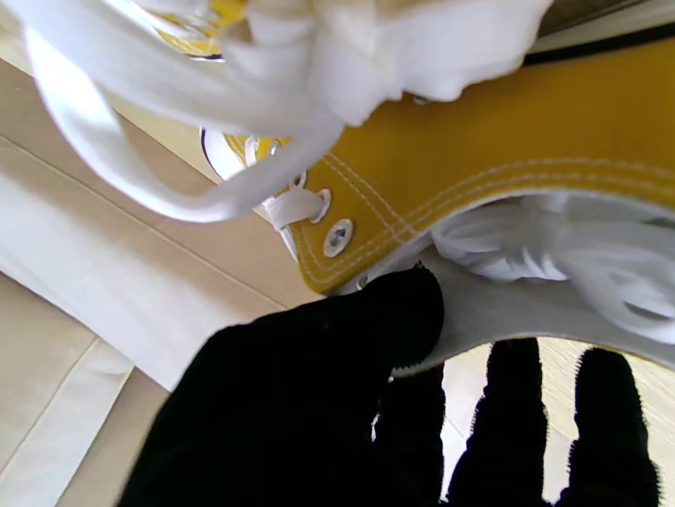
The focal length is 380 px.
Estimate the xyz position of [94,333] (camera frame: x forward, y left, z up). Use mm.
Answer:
(295, 182, -60)

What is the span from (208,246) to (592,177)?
294mm

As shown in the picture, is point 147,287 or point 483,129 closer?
point 483,129

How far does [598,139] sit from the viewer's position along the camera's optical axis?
0.060m

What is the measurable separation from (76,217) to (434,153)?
12.21 inches

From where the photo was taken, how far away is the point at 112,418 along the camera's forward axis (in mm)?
286

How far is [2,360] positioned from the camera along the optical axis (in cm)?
27.5

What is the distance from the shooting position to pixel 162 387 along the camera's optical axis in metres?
0.300

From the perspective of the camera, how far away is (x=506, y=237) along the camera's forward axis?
0.076 metres

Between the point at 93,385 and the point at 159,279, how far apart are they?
87mm

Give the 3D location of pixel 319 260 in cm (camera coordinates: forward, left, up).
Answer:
(10.1, 0.4, -0.2)

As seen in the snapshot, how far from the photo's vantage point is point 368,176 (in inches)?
3.73

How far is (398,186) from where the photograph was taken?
0.288 ft

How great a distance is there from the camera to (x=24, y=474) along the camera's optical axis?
0.838ft

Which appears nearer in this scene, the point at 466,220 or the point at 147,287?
the point at 466,220

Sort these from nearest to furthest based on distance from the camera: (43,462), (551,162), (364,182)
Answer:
(551,162) < (364,182) < (43,462)

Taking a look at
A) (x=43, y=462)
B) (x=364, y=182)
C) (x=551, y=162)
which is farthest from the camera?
(x=43, y=462)

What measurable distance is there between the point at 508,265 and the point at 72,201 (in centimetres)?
33.0

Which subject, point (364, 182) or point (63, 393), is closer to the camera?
point (364, 182)

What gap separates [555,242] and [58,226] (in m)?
0.340

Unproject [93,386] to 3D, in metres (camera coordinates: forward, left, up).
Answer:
(0.285, 0.177, -0.096)

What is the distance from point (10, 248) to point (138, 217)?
0.296 ft

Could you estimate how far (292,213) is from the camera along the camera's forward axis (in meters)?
0.107
